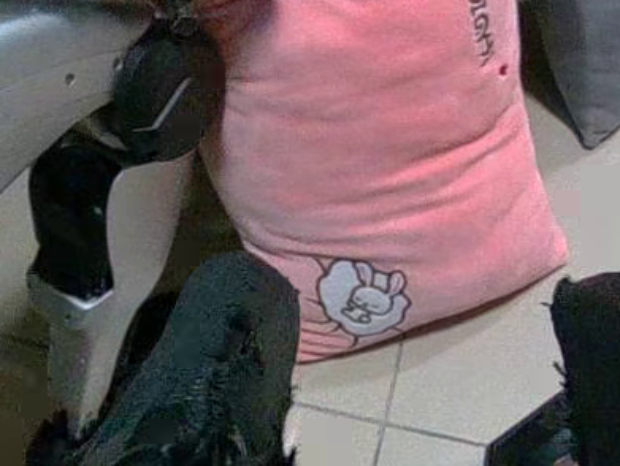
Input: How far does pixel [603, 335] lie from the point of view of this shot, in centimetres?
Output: Around 8.1 centimetres
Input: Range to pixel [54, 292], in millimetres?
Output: Around 471 millimetres
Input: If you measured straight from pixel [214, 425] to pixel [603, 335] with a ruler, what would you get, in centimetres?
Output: Around 5.0 centimetres
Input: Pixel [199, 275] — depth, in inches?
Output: Around 3.6 inches
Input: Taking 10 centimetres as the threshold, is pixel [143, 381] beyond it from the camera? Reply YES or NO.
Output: NO
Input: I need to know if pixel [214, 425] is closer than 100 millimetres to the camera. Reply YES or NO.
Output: YES
